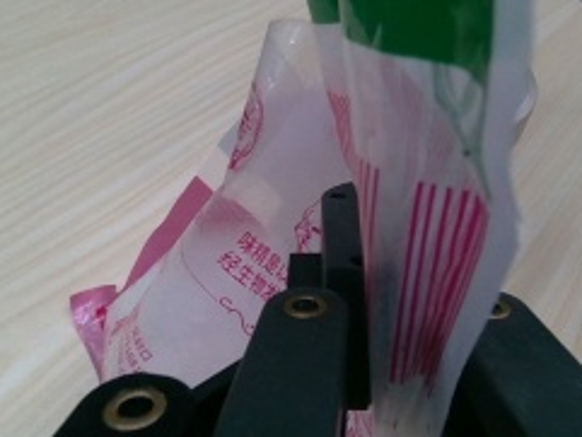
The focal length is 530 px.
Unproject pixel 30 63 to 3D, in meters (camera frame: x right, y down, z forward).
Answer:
(-0.157, -0.094, 0.332)

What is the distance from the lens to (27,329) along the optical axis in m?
0.218

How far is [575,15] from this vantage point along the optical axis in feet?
1.411

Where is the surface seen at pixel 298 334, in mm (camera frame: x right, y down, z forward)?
(1, 16, 71)

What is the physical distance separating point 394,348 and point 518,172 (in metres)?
0.255

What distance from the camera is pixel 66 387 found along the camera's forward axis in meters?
0.204

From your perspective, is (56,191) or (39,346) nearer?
(39,346)

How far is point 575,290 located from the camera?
246 mm

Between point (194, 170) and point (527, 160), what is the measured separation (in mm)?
195

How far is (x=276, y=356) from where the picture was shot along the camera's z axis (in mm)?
67

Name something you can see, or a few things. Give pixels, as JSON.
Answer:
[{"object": "film", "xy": [402, 237]}]

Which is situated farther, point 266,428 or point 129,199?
point 129,199

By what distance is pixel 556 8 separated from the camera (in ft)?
1.432

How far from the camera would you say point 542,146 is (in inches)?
12.43

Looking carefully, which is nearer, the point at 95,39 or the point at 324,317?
the point at 324,317

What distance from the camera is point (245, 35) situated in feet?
1.217
